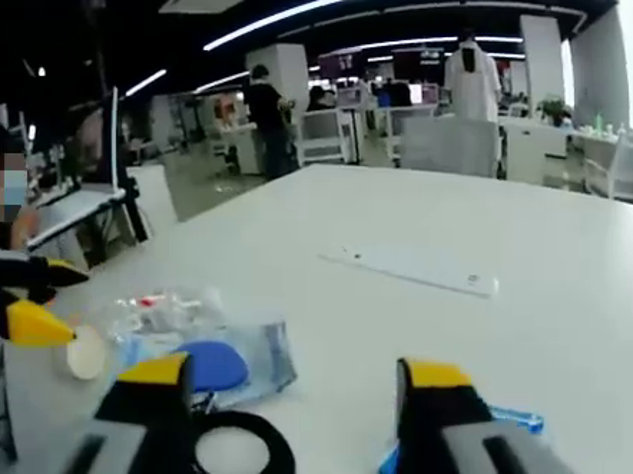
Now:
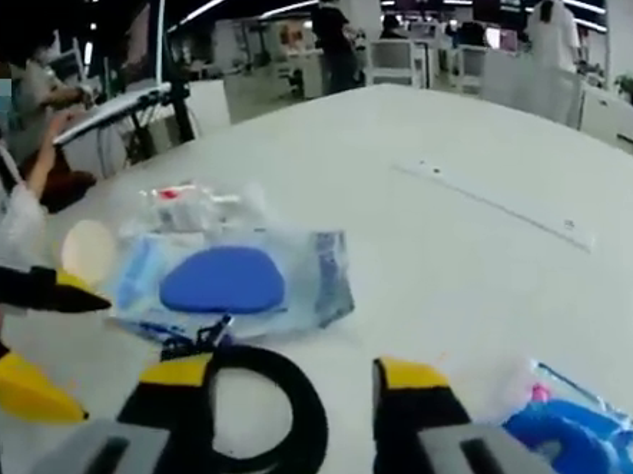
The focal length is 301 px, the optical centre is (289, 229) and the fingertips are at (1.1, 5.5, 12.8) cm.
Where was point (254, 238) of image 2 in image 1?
[218, 334]
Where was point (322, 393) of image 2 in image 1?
[286, 436]
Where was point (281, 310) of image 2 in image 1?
[247, 384]
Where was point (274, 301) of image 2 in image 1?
[241, 378]
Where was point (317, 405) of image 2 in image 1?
[286, 447]
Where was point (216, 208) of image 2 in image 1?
[184, 311]
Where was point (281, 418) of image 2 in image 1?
[259, 458]
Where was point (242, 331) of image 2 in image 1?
[223, 402]
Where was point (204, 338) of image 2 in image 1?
[197, 410]
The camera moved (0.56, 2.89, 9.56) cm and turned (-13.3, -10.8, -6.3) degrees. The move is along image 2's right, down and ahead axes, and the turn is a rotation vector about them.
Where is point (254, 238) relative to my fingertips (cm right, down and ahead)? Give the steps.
Match in image 1: (218, 334)
Lens distortion: too large to triangulate
Depth ≈ 28.6 cm
Right of the camera = (x − centre x) × depth ÷ focal length = (254 − 289) × 28.6 ÷ 301 = -3.3 cm
Down from the camera = (y − centre y) × depth ÷ focal length = (238 − 229) × 28.6 ÷ 301 = 0.9 cm
From the fingertips = (right, down, depth) − fingertips = (-3.3, 0.9, 28.6) − (1.1, 5.5, 12.8) = (-4.4, -4.6, 15.8) cm
Between the fingers? no
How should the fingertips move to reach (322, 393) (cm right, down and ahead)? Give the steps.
Match in image 1: (286, 436)
Lens distortion: too large to triangulate
Depth ≈ 16.6 cm
Right of the camera ≈ 2.1 cm
Down from the camera ≈ 10.2 cm
From the fingertips = (right, down, depth) − fingertips = (2.1, 10.2, 16.6) − (1.1, 5.5, 12.8) = (1.0, 4.7, 3.8) cm
Between the fingers? no
